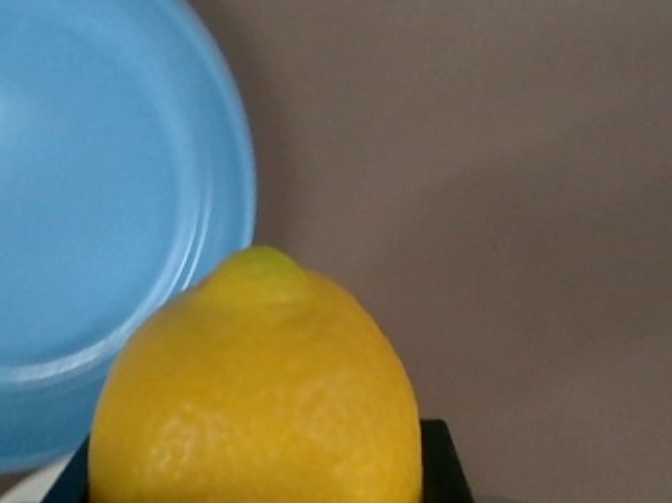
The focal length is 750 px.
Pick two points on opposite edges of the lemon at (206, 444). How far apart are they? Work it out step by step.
Actual span ≈ 5.5 cm
Edges: (90, 444), (418, 444)
Span in the image = 418 − 90 = 328 px
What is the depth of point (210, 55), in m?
0.259
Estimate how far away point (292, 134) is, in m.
0.280
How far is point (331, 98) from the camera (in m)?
0.278
